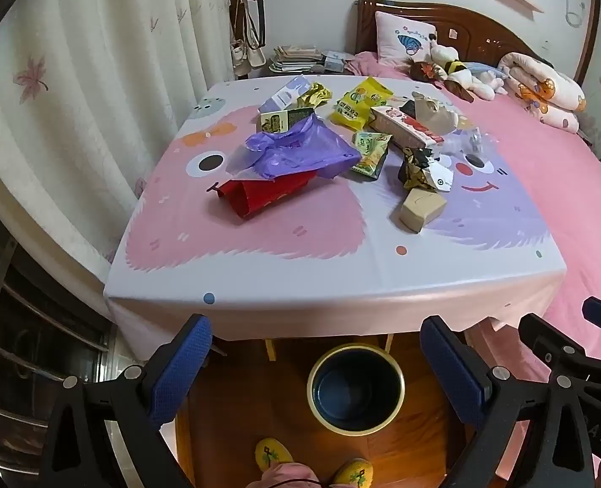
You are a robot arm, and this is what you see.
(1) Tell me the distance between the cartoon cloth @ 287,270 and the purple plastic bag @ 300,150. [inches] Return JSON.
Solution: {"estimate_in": 6}
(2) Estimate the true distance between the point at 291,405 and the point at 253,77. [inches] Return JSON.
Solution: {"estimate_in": 63}
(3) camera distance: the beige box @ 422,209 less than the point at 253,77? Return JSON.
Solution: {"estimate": true}
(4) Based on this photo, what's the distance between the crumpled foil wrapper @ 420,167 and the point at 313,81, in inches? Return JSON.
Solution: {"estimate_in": 18}
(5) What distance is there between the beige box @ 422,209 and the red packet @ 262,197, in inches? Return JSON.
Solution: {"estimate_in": 7}
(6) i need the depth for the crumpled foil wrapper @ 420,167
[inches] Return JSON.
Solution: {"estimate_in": 11}
